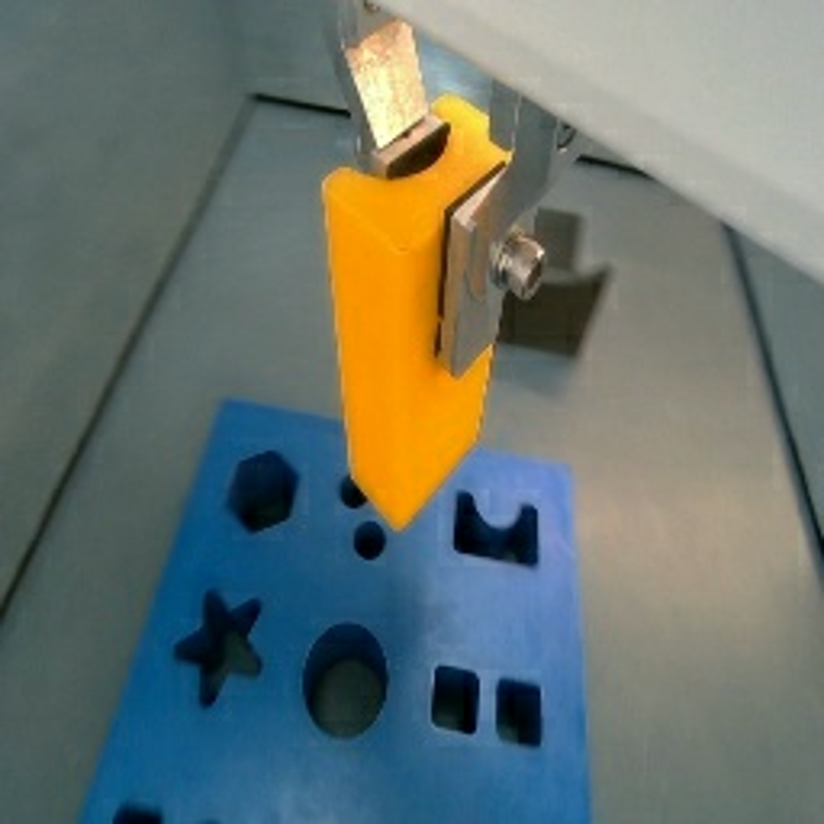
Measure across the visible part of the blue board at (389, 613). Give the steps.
True size: about 22.8 cm
Edge pixels: (152, 613), (577, 613)
Size in the image = 577 - 152 = 425 px
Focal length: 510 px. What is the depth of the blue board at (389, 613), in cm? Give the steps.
Distance from the camera = focal length * true size / size in the image = 510 * 22.8 / 425 = 27.4 cm
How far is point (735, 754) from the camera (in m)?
0.296
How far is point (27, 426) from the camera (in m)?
0.337
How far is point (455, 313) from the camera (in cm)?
12.5
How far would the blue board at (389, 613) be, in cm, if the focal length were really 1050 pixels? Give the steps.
Distance from the camera = focal length * true size / size in the image = 1050 * 22.8 / 425 = 56.3 cm
